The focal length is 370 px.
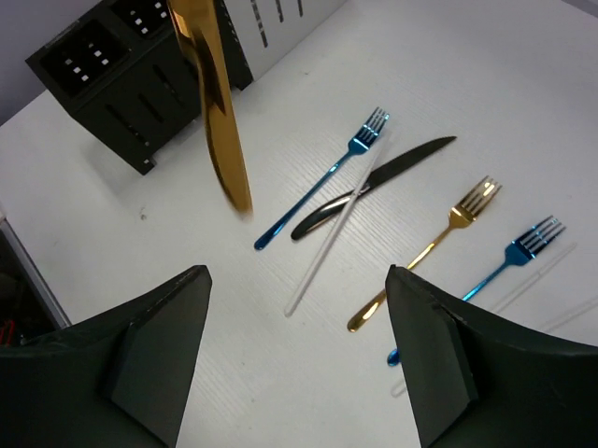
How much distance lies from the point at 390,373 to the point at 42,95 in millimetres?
603

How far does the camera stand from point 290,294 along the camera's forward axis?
1.266ft

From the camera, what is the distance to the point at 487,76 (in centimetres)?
43.2

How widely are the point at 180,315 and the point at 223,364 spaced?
28.5 cm

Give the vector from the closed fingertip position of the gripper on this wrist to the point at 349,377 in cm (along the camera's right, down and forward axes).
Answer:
(5.2, 12.8, 20.1)

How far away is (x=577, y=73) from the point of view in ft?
1.360

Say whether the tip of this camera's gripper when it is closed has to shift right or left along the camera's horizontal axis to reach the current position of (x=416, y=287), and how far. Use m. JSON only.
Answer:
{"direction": "right", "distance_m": 0.037}

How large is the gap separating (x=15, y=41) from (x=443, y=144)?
593 millimetres

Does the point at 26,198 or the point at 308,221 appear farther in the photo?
the point at 26,198

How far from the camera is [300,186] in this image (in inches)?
16.69

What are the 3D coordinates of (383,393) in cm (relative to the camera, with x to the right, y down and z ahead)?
(8.2, 16.0, 34.1)

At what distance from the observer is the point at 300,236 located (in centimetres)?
40.1

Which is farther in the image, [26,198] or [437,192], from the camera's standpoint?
[26,198]

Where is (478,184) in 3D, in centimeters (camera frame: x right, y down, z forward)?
(19.3, -4.0, 38.5)

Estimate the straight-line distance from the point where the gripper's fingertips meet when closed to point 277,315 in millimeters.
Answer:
244

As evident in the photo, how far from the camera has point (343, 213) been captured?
1.309ft

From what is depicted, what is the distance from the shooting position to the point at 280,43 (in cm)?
46.8

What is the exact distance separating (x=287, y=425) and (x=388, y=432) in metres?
0.093

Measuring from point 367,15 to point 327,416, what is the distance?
48.8 centimetres

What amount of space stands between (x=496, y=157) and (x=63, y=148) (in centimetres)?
54.7

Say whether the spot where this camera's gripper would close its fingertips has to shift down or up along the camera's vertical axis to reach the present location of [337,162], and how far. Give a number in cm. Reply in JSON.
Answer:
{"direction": "up", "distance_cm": 8.9}

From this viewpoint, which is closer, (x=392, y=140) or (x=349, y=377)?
(x=349, y=377)

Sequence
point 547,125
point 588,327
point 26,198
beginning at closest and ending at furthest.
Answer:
point 588,327, point 547,125, point 26,198

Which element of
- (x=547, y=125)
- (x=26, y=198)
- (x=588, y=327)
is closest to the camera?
(x=588, y=327)

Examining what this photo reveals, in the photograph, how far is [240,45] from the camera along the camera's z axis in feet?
1.392

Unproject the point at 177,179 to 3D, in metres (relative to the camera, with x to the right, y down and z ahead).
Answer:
(-0.145, -0.053, 0.453)

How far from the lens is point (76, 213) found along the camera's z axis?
0.461 m
